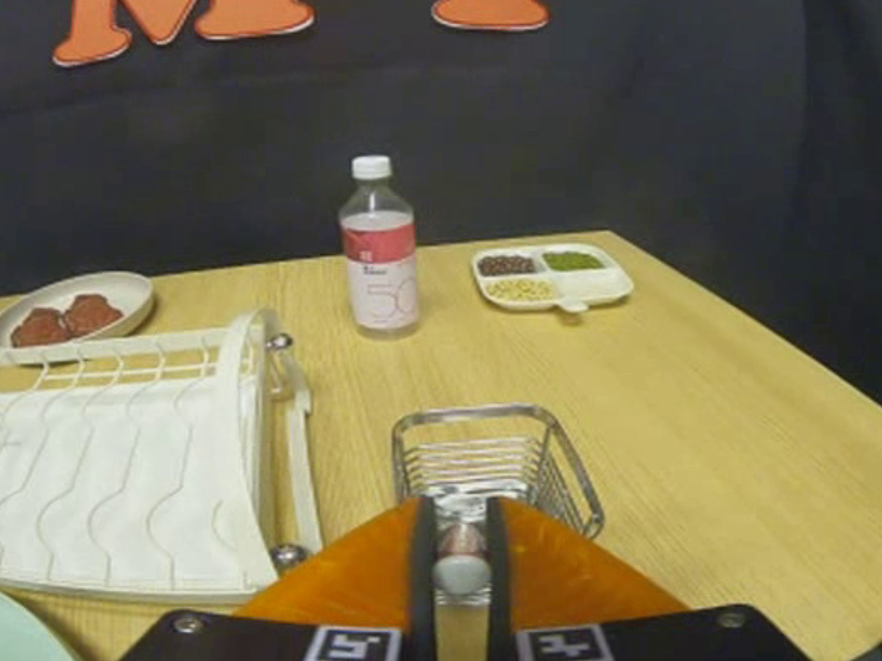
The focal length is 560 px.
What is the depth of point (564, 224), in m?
0.772
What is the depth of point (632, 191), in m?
0.765
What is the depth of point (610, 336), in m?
0.487
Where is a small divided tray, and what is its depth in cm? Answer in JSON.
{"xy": [550, 276], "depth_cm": 55.7}
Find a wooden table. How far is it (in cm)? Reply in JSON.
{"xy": [755, 428], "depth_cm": 35.8}
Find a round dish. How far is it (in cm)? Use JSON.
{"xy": [75, 309], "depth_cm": 52.9}
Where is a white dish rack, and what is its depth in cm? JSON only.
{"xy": [55, 457], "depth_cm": 32.4}
